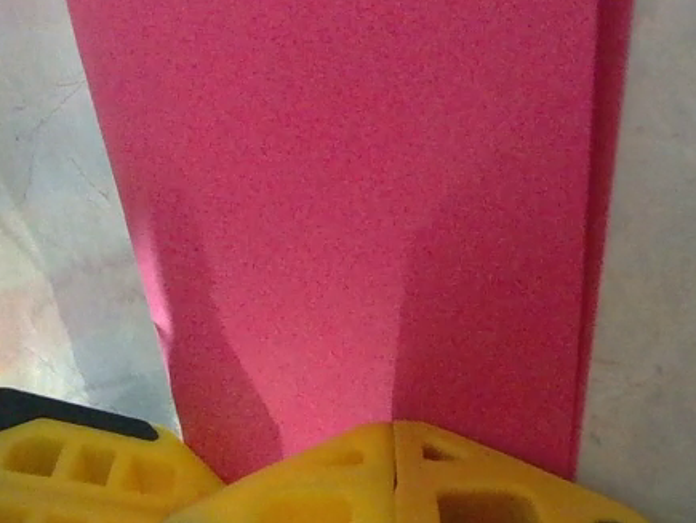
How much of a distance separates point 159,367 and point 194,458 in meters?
0.023

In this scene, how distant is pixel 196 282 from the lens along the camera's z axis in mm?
122

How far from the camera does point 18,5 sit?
14.1 centimetres

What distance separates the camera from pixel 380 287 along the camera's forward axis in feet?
0.280

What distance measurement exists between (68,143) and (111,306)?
1.65 inches

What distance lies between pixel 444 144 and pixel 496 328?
0.88 inches

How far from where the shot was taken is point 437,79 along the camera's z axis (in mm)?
67

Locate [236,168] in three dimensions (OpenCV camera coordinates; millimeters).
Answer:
(-18, -15, 100)

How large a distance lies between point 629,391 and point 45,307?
0.189m

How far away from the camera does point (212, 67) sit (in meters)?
0.095

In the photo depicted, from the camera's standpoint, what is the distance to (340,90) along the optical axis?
7.7 centimetres

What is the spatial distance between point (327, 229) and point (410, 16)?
0.033 metres

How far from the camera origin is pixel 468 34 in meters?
0.062

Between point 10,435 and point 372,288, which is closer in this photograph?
point 372,288

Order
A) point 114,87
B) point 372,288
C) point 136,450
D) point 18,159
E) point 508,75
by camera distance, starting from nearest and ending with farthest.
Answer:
point 508,75 → point 372,288 → point 114,87 → point 136,450 → point 18,159

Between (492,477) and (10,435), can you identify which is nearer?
(492,477)

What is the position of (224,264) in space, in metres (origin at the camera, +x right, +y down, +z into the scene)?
(-0.022, 0.000, 0.113)

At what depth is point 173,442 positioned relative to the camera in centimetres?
15.2

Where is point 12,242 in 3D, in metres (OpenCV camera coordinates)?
(-0.108, -0.006, 0.208)

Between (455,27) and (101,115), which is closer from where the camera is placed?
(455,27)

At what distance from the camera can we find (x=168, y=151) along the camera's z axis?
0.112 metres

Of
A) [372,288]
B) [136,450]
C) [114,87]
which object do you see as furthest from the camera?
[136,450]

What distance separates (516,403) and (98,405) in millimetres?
160
